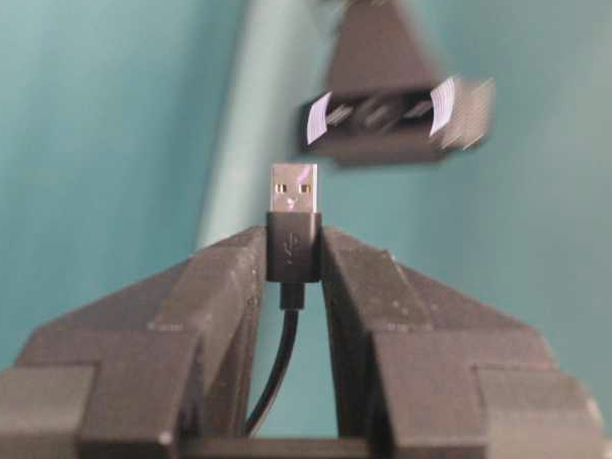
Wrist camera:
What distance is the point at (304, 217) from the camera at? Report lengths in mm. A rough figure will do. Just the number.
165
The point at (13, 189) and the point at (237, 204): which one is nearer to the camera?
point at (13, 189)
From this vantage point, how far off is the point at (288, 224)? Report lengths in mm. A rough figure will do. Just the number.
165
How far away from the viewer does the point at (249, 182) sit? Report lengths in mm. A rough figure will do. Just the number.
663
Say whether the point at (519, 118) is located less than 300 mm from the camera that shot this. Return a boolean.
false
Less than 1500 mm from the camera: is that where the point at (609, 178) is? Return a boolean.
true
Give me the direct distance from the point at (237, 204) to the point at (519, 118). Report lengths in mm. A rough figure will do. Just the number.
332
